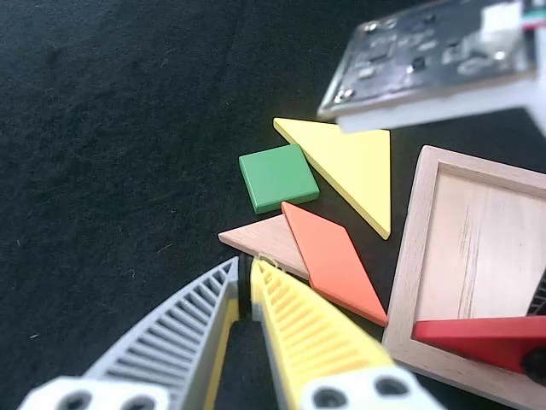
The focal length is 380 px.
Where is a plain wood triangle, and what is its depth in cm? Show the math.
Position in the image: (264, 239)
Opposite edges: (263, 255), (281, 214)
Span in the image = √((281 − 263)² + (255 − 214)²) = 45 px
Actual span ≈ 2.3 cm
Distance from the camera = focal length × actual span ÷ span in the image = 380 × 2.3 ÷ 45 = 19.4 cm
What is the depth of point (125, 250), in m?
0.187
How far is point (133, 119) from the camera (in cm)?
23.4
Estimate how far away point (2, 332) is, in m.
0.166
